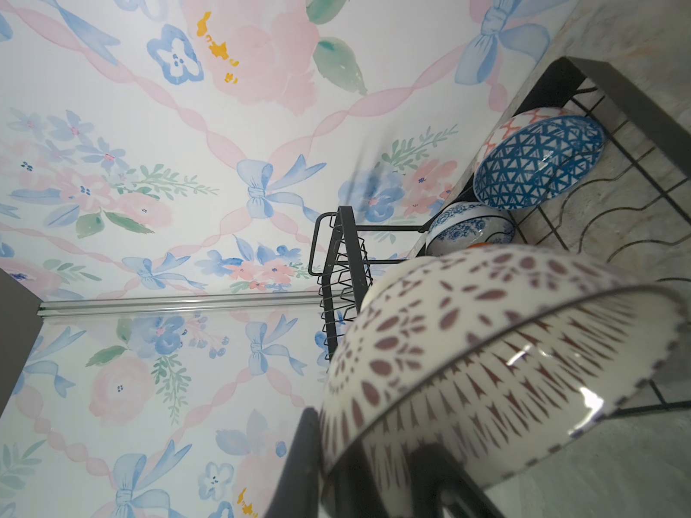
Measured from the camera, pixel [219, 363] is 755 mm away.
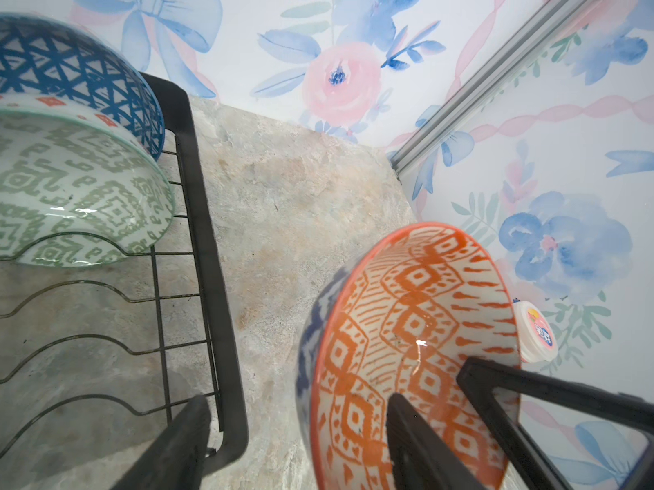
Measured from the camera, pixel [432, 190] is 614 mm away.
